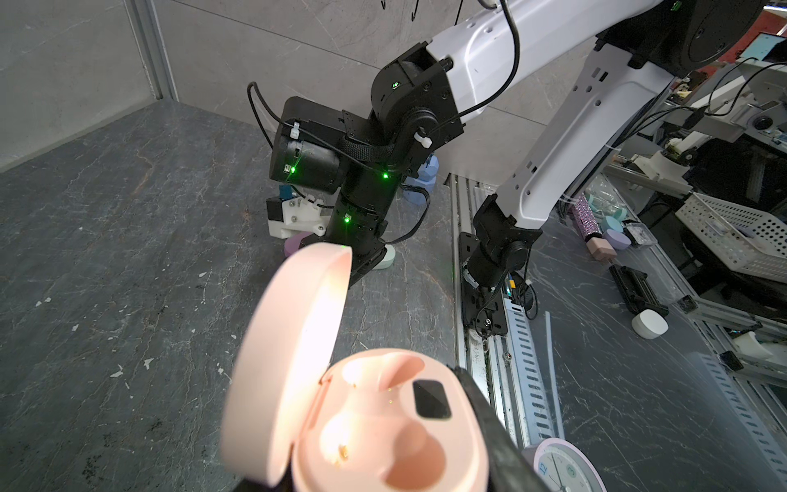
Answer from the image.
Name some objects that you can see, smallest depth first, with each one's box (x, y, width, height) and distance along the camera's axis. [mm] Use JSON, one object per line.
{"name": "white round lid", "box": [636, 310, 32, 26], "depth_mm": 493}
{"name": "black plastic tray", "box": [610, 265, 59, 52], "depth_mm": 539}
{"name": "purple round container", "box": [603, 229, 29, 22], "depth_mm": 656}

